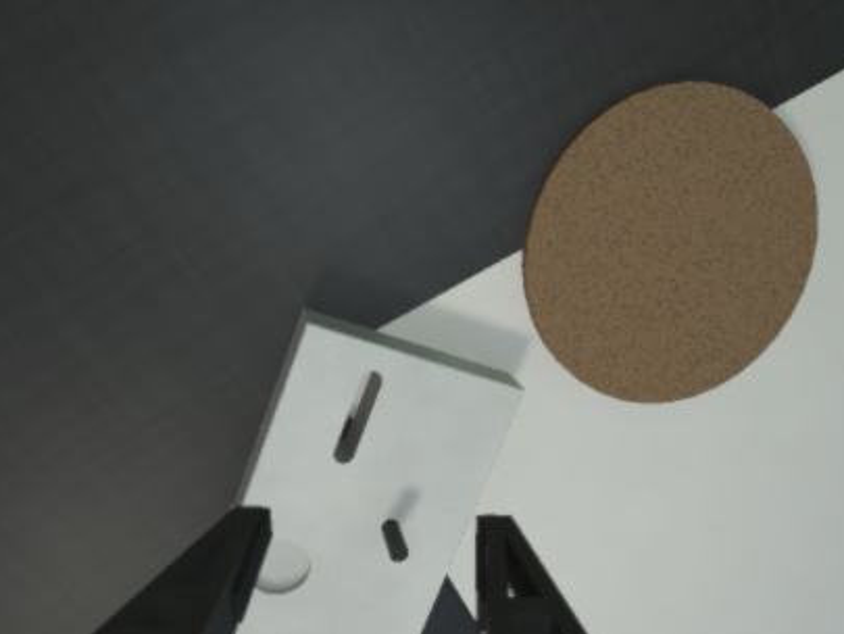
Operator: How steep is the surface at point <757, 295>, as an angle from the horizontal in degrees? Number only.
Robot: 0
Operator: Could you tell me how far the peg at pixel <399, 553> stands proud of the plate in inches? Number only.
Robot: 0.6
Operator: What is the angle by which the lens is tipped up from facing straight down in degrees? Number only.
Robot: 20
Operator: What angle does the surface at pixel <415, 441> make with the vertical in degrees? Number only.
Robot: 90
